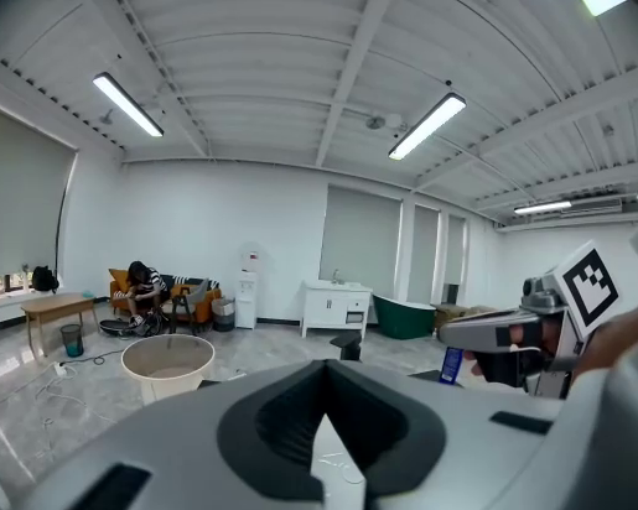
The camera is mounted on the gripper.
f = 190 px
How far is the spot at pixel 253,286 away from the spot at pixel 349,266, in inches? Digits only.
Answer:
64.8
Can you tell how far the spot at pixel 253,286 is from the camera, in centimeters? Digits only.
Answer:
258.2
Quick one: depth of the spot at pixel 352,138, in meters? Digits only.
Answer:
2.333
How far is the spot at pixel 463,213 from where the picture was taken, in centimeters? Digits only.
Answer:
360.1
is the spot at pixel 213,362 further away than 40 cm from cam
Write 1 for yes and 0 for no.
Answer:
1
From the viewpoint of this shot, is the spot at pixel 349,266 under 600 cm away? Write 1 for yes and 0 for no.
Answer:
1
